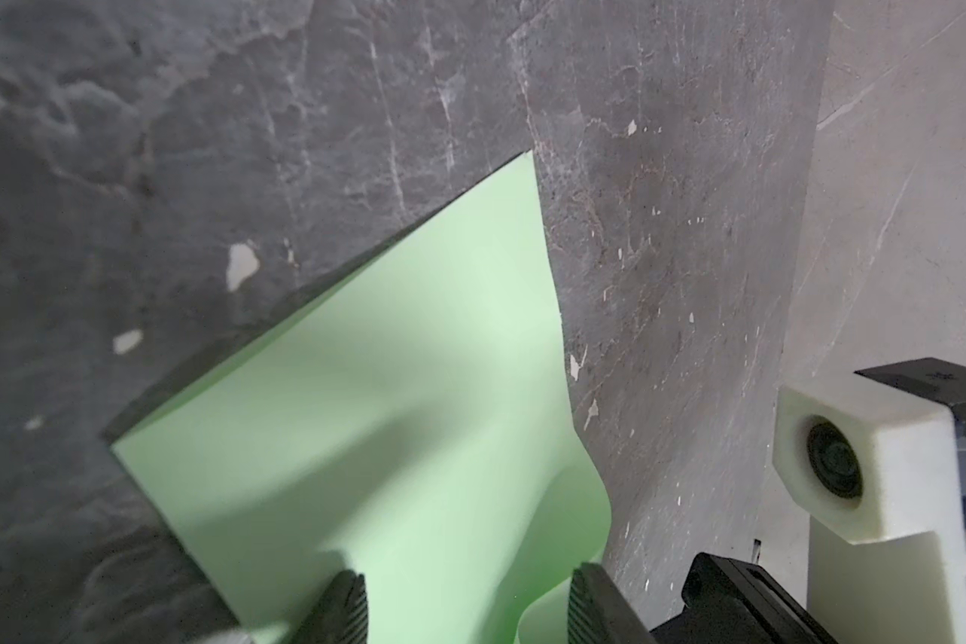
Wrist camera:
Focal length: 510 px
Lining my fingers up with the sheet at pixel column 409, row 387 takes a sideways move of 1.0 centimeters left.
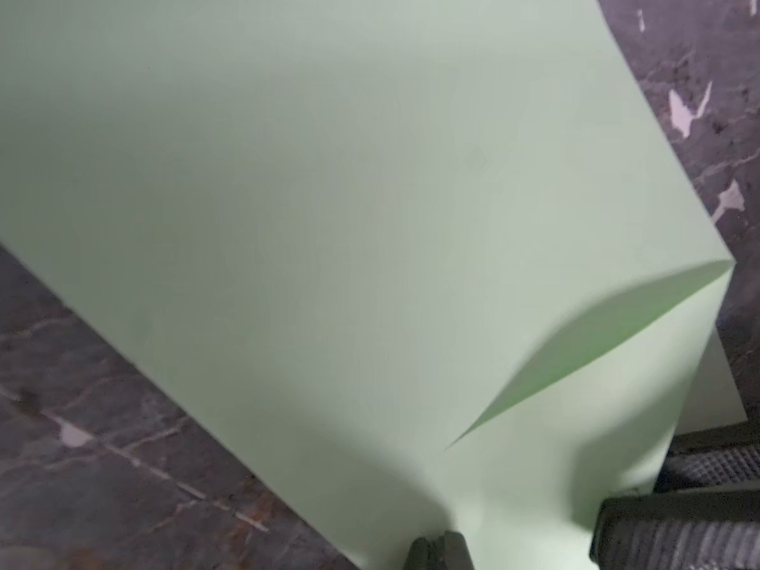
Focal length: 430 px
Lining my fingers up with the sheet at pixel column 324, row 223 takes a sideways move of 1.8 centimeters left.
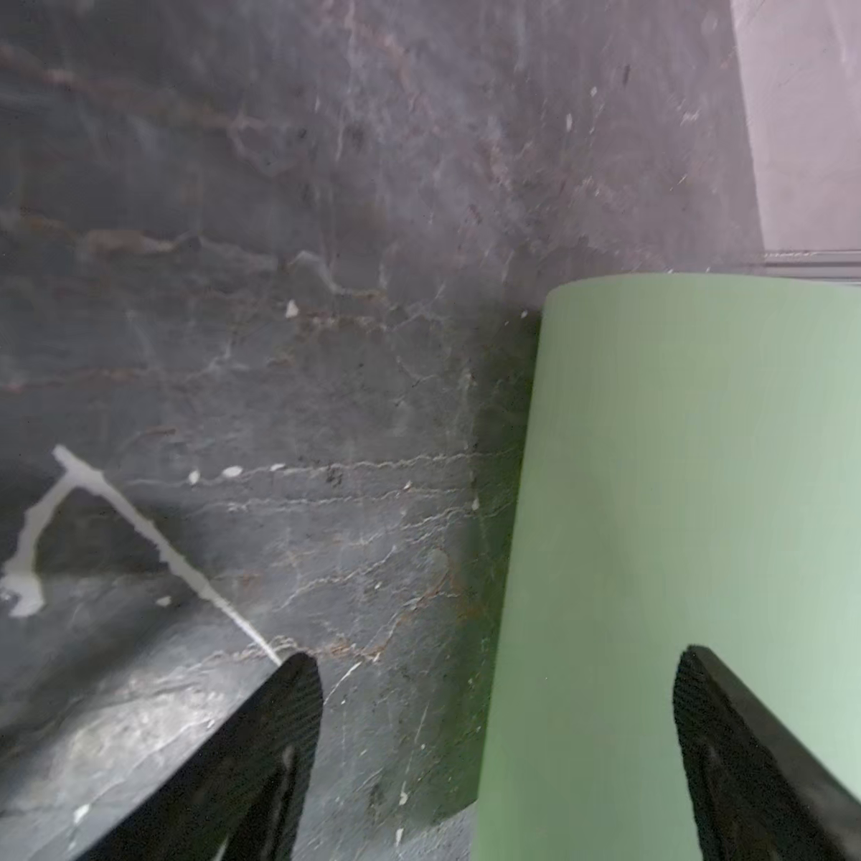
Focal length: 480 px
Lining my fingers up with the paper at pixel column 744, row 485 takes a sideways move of 5.4 centimeters right.
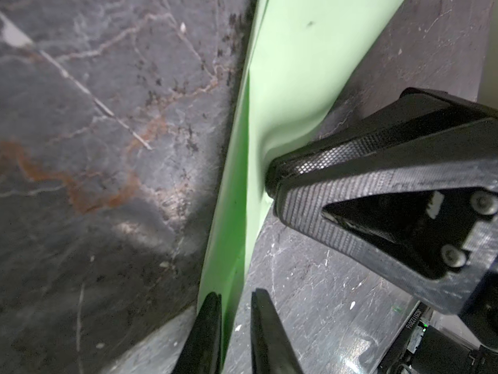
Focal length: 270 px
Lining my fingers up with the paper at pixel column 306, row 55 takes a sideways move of 2.7 centimeters right.
